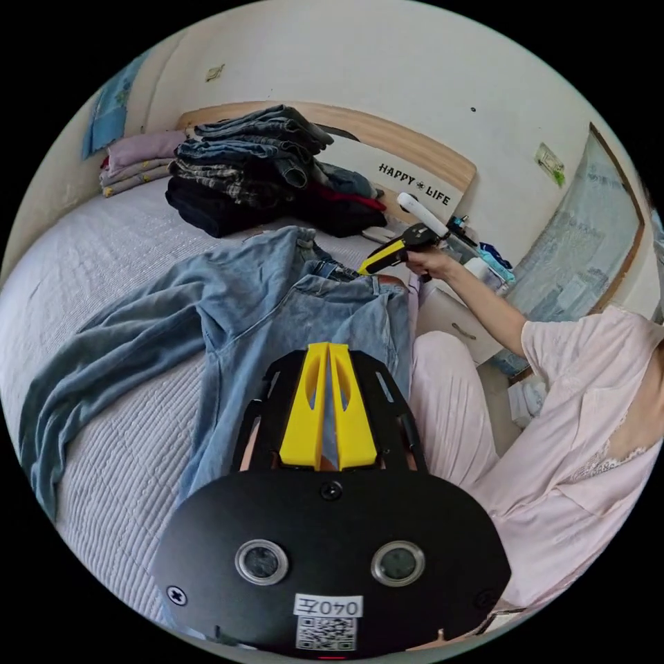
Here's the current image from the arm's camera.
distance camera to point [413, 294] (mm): 685
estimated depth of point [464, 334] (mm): 954
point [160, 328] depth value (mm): 251
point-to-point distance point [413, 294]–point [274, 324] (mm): 541
